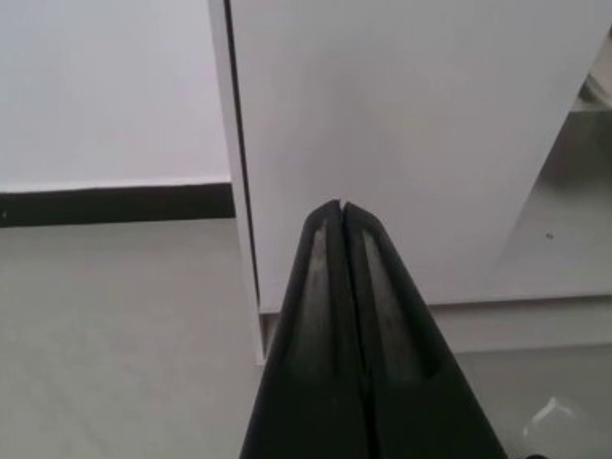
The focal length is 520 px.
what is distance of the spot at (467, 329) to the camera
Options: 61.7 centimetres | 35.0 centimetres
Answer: 61.7 centimetres
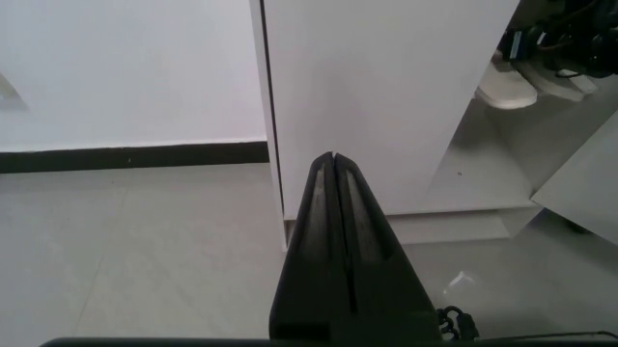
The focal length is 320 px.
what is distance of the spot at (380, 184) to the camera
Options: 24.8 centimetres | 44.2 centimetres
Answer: 44.2 centimetres
